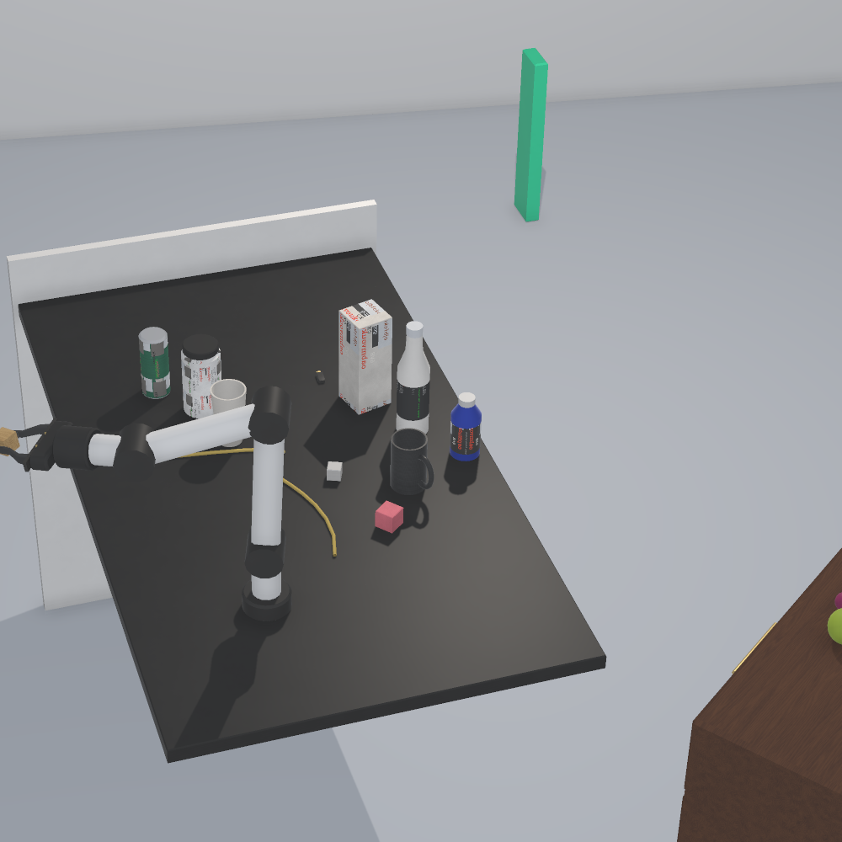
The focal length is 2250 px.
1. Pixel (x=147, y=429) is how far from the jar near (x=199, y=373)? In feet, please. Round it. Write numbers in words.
two feet
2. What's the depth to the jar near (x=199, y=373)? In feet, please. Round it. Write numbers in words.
fourteen feet
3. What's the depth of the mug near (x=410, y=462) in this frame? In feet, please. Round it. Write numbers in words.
thirteen feet
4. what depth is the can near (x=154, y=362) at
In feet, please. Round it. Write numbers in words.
fourteen feet
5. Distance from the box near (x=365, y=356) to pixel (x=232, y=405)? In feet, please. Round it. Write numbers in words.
one foot
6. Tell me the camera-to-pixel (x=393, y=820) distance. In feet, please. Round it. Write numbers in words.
fifteen feet
